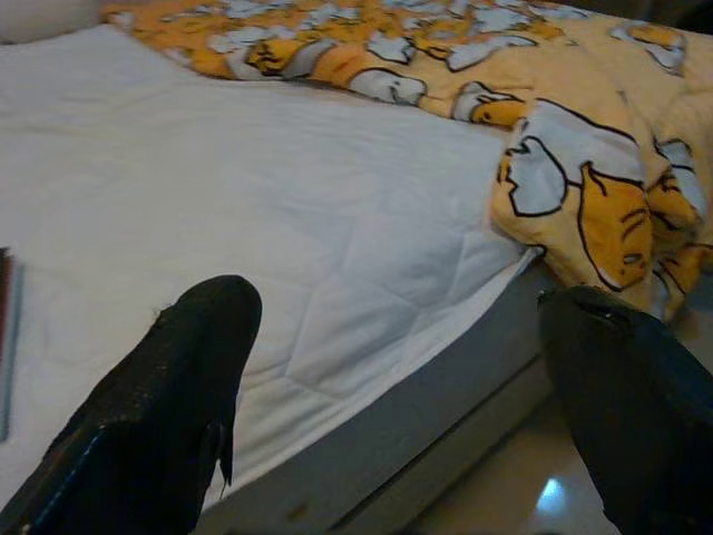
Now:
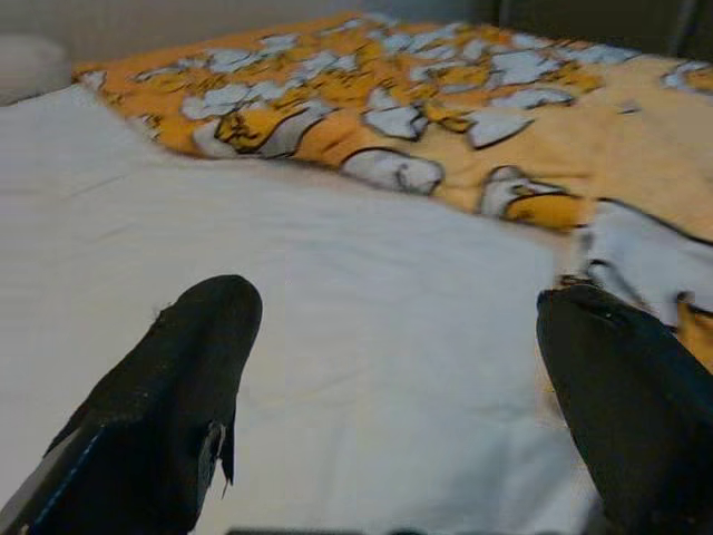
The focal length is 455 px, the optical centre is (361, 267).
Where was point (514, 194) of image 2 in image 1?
[478, 101]
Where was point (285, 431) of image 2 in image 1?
[314, 230]
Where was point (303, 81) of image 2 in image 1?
[311, 26]
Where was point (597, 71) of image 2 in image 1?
[560, 24]
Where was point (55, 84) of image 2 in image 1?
[86, 22]
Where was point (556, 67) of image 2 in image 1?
[527, 20]
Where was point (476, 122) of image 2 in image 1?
[454, 52]
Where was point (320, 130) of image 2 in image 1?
[332, 54]
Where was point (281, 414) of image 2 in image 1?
[311, 222]
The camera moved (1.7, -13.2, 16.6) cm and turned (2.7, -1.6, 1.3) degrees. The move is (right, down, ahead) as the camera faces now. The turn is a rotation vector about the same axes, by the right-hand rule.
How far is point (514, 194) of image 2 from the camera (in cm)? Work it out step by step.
Same point in image 1: (478, 101)
Lens distortion: small
Without the rotation = (478, 101) rotated by (-2.7, 1.6, -1.3) degrees = (486, 121)
Shift in y = 121 − 194 = -73 px
Pixels from centre = 121 − 267 = -146 px
Depth = (focal length × move down − pixels from centre × move ahead) / shift = (455 × (-13.2) − (-146) × 16.6) / (-73) = (-6006 − (-2423.6)) / (-73) = -3582.4 / (-73) = 49.1 cm
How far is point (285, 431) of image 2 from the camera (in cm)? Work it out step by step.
Same point in image 1: (314, 230)
Lens distortion: small
Without the rotation = (314, 230) rotated by (-2.7, 1.6, -1.3) degrees = (326, 253)
Shift in y = 253 − 431 = -178 px
Pixels from centre = 253 − 267 = -14 px
Depth = (focal length × move down − pixels from centre × move ahead) / shift = (455 × (-13.2) − (-14) × 16.6) / (-178) = (-6006 − (-232.4)) / (-178) = -5773.6 / (-178) = 32.4 cm
